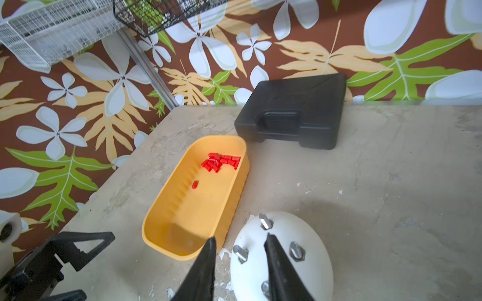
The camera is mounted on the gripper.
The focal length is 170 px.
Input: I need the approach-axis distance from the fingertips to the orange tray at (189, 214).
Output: 211 mm ahead.
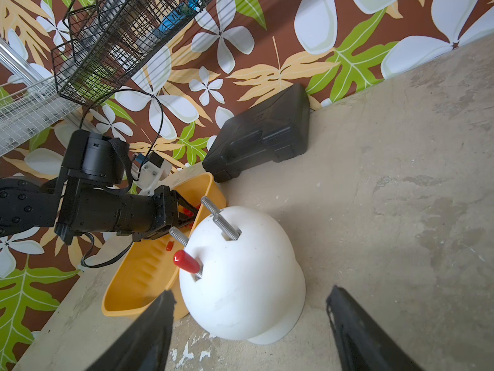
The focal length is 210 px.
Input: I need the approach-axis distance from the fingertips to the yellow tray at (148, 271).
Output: 218 mm ahead.
